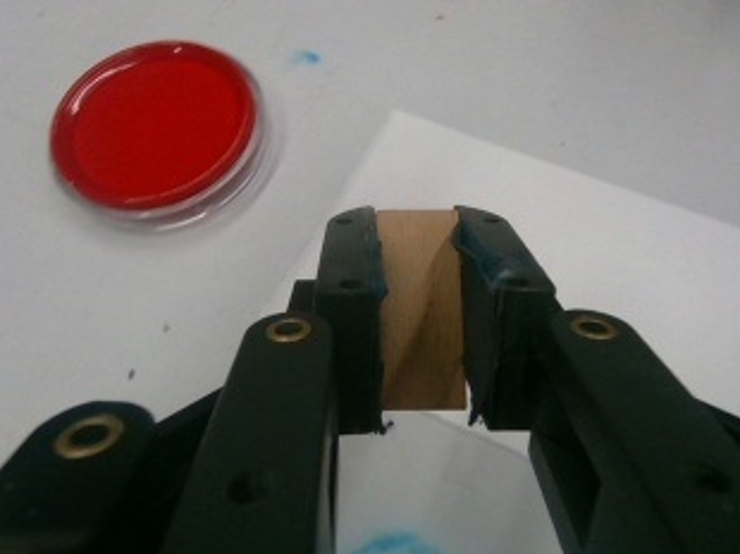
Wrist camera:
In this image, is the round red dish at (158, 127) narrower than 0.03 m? Nope.
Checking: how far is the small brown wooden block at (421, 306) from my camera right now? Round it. Depth: 0.10 m.
